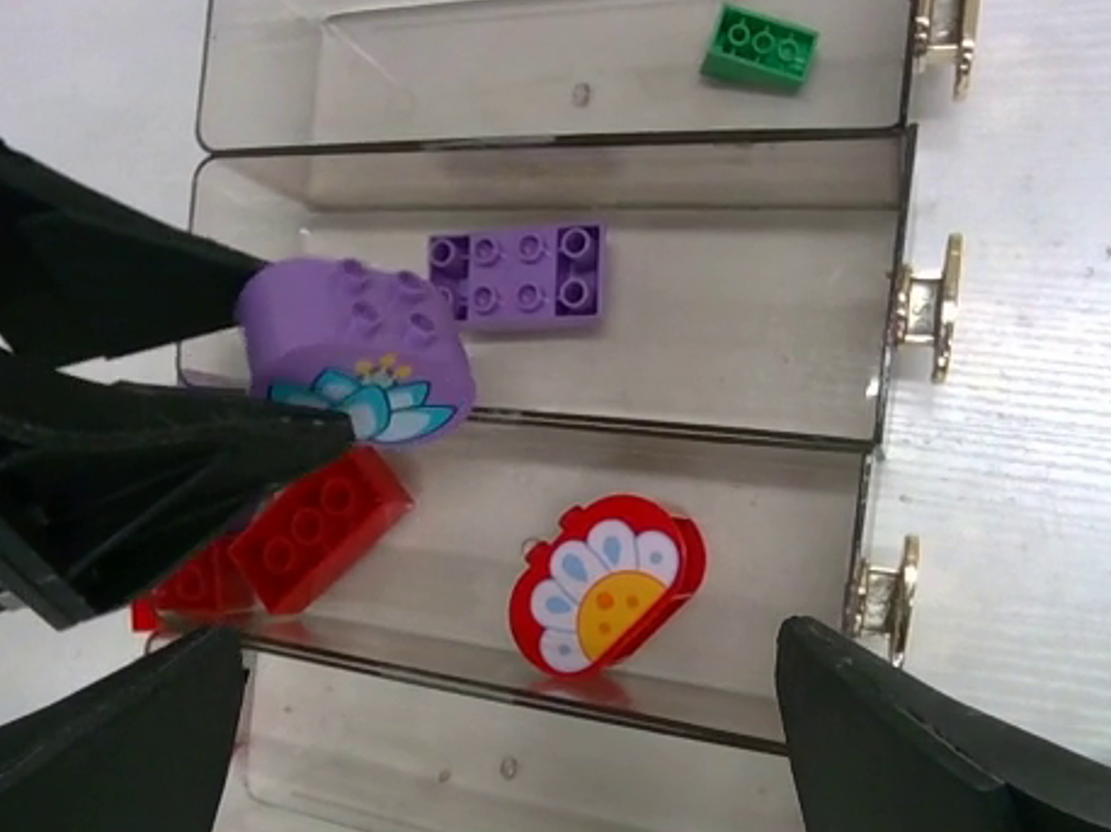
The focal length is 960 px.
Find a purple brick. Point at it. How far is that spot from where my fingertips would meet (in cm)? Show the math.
Where the fingertips would meet: pixel (507, 643), depth ≈ 14.9 cm
Purple brick: pixel (505, 280), depth ≈ 32.1 cm
Ahead = object depth - fingertip depth = 32.1 - 14.9 = 17.2 cm
Right of the fingertips ≈ -0.7 cm
Down from the fingertips ≈ -9.9 cm
Distance = √(ahead² + right² + down²) = √(17.2² + (-0.7)² + (-9.9)²) = 19.9 cm
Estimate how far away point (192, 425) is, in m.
0.213
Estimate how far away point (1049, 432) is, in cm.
27.9
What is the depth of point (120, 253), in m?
0.239
